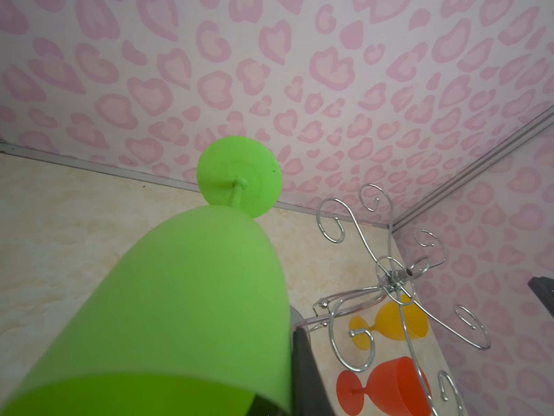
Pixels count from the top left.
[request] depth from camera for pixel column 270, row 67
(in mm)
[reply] approximately 440 mm
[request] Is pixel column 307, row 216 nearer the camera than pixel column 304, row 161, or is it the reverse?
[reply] pixel column 304, row 161
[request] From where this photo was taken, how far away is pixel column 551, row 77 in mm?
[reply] approximately 517 mm
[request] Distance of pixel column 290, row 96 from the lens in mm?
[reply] approximately 487 mm
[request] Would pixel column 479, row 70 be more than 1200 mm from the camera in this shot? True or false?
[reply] false
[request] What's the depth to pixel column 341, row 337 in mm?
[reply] approximately 564 mm
